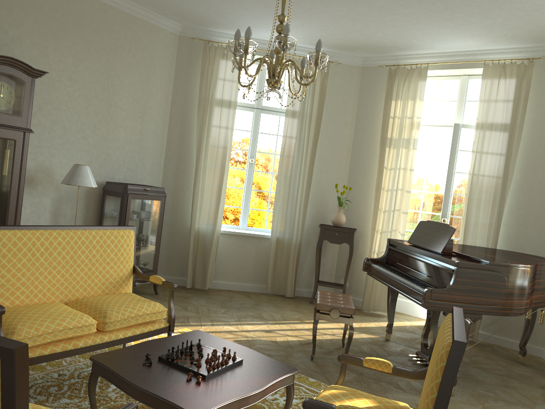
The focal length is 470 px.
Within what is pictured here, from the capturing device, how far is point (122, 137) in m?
6.03

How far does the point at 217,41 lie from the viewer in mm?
6638

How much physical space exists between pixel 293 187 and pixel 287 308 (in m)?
1.71

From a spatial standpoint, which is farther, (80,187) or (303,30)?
(303,30)

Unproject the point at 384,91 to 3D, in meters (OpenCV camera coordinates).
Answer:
(1.61, -1.61, 6.77)

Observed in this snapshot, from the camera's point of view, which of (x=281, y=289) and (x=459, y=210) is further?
(x=281, y=289)

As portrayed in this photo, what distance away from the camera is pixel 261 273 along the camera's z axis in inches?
273

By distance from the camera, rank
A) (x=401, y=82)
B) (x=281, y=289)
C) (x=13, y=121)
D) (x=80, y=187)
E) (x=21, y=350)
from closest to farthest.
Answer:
1. (x=21, y=350)
2. (x=13, y=121)
3. (x=80, y=187)
4. (x=401, y=82)
5. (x=281, y=289)

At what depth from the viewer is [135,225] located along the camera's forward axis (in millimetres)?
5702

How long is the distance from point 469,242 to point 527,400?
2.08m

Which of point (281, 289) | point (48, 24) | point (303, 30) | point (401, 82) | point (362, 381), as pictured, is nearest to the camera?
point (362, 381)

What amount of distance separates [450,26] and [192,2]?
2.97 m

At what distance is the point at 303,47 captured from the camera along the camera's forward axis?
265 inches

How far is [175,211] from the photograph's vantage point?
22.0ft

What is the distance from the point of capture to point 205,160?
6546 millimetres

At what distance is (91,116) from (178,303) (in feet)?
8.17

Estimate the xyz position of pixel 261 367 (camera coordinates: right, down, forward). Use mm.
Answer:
(-66, 984, 2856)

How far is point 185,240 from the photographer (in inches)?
266

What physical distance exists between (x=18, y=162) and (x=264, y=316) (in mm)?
3172

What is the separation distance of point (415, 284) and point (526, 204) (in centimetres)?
228

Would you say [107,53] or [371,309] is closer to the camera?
[107,53]

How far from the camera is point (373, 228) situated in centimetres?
665

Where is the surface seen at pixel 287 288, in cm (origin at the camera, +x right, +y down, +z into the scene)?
(21, 121, 679)
